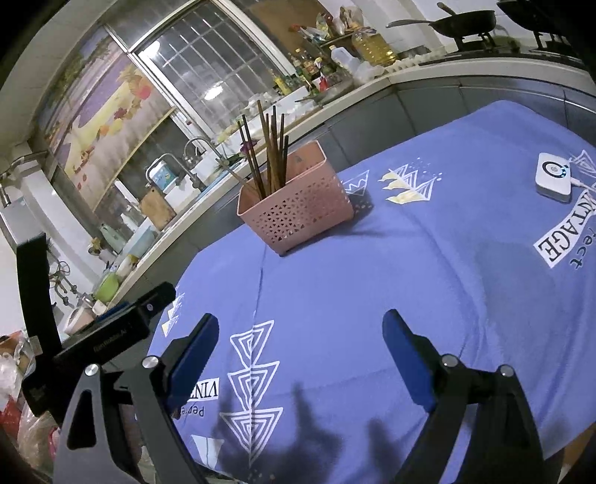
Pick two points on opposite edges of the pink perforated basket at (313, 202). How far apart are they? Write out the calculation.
Actual span ≈ 15.3 cm
Edges: (249, 225), (337, 176)
Span in pixels = √((337 − 249)² + (225 − 176)²) = 101 px
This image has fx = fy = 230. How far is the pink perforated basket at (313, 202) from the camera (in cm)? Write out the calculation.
Distance = focal length × actual span / span in pixels = 230 × 15.3 / 101 = 34.8 cm
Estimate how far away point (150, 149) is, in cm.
118.4
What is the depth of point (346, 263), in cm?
29.3
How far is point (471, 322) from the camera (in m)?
0.153
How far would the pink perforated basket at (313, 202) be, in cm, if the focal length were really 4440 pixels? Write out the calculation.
Distance = focal length × actual span / span in pixels = 4440 × 15.3 / 101 = 672.6 cm
